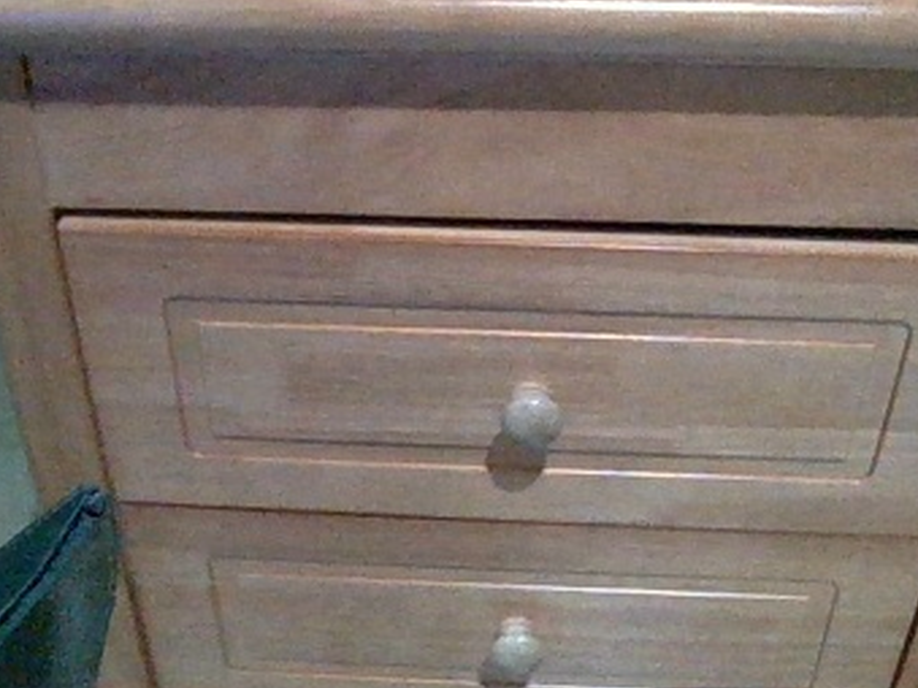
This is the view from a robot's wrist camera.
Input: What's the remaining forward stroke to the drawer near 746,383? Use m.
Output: Approximately 0.286 metres.
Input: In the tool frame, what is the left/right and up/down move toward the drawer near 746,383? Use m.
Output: It's 0.107 metres right and 0.185 metres down in the gripper's frame.
